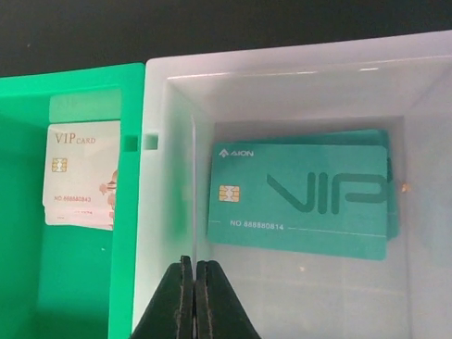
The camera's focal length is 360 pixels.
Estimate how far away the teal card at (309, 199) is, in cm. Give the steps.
True span ≈ 8.5 cm
Opposite edges: (210, 197), (386, 202)
Apparent span = √((386 - 210)² + (202 - 197)²) = 176 px
Distance from the camera = focal length · true span / apparent span = 360 · 8.5 / 176 = 17.4 cm
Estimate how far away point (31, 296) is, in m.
0.237
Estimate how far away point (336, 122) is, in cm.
19.0
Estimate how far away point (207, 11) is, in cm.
23.3
